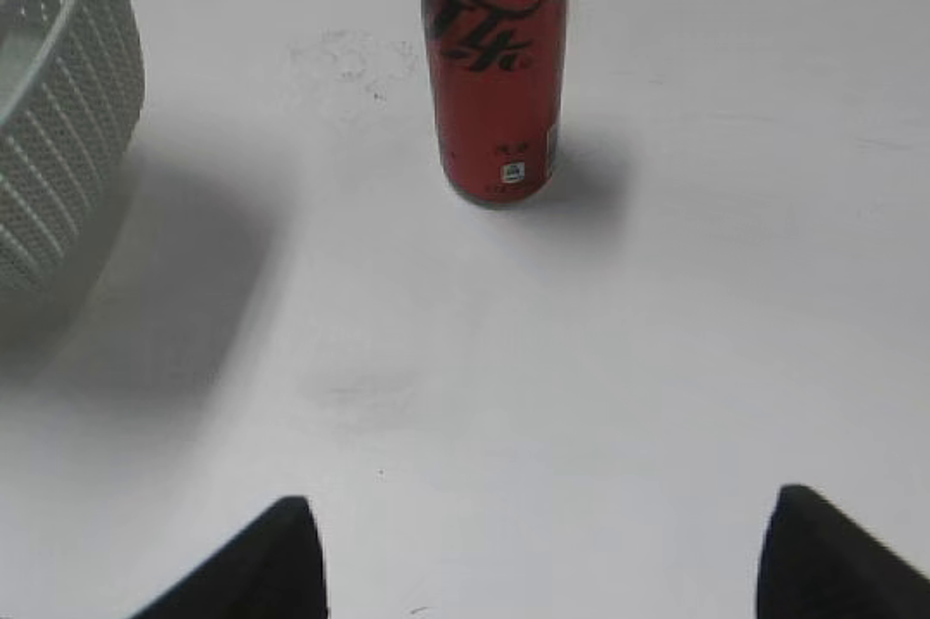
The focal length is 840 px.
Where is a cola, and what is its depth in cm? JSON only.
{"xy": [494, 93], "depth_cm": 32.9}
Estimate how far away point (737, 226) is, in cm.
39.8
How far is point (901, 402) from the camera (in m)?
0.367
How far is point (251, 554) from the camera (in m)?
0.098
